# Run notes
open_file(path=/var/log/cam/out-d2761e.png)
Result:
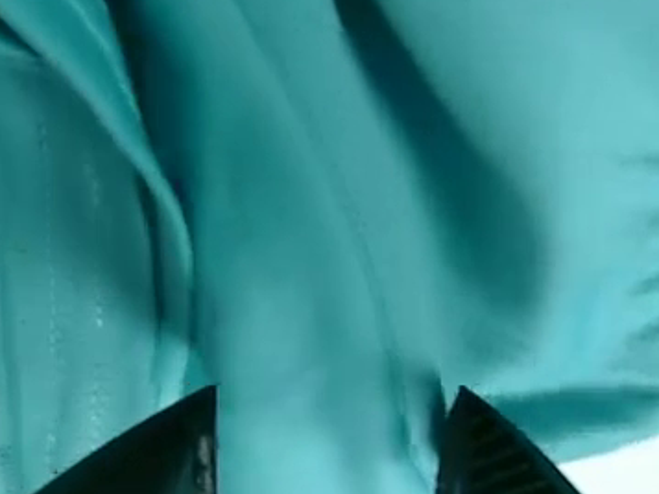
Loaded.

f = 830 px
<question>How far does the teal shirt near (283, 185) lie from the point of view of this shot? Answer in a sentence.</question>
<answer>From where the picture was taken, the teal shirt near (283, 185) is about 12.6 cm away.</answer>
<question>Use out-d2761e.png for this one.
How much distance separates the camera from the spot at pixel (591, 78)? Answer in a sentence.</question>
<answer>The spot at pixel (591, 78) lies at roughly 12.6 cm from the camera.</answer>
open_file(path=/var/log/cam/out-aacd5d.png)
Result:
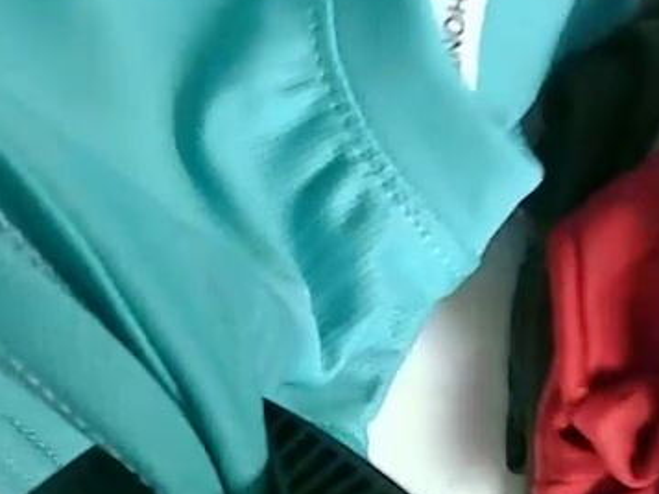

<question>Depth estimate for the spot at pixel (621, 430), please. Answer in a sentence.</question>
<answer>Seen from the camera, the spot at pixel (621, 430) lies at a depth of 14.3 cm.</answer>
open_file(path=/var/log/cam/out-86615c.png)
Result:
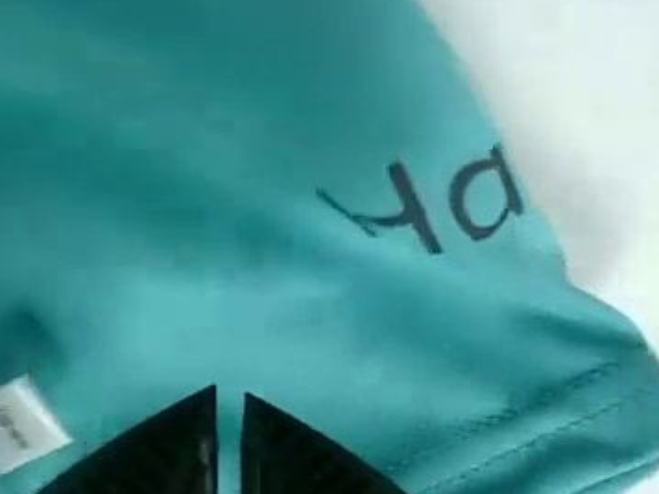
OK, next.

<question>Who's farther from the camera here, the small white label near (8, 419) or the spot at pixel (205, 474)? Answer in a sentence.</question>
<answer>Checking the small white label near (8, 419) against the spot at pixel (205, 474), the farther from the camera turns out to be the small white label near (8, 419).</answer>
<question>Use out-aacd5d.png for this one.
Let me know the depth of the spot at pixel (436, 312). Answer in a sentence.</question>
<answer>From the lens, the spot at pixel (436, 312) is about 19.6 cm away.</answer>
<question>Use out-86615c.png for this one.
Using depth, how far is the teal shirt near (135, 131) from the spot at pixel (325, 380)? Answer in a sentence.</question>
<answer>Measured in 3D, the distance from the teal shirt near (135, 131) to the spot at pixel (325, 380) is 6.2 cm.</answer>
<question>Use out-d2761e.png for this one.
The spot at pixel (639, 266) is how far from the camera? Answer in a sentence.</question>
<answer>The estimated depth of the spot at pixel (639, 266) from the camera is 13.8 cm.</answer>
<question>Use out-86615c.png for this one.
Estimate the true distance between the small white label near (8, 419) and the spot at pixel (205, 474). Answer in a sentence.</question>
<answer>The real-world distance between the small white label near (8, 419) and the spot at pixel (205, 474) is approximately 6.0 cm.</answer>
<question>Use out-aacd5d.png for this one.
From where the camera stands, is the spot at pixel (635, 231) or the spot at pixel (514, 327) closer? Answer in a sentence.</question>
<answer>The spot at pixel (635, 231) and the spot at pixel (514, 327) differ in depth, and the closer of them is the spot at pixel (635, 231).</answer>
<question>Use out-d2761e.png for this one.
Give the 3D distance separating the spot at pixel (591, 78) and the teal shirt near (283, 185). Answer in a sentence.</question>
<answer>Measured in 3D, the distance from the spot at pixel (591, 78) to the teal shirt near (283, 185) is 4.8 cm.</answer>
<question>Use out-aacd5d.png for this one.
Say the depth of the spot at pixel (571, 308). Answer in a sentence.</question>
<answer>The spot at pixel (571, 308) has a depth from the camera of 14.8 cm.</answer>
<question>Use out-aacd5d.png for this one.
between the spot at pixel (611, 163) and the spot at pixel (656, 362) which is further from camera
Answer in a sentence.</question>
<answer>In terms of distance to the camera, between the spot at pixel (611, 163) and the spot at pixel (656, 362) the larger belongs to the spot at pixel (611, 163).</answer>
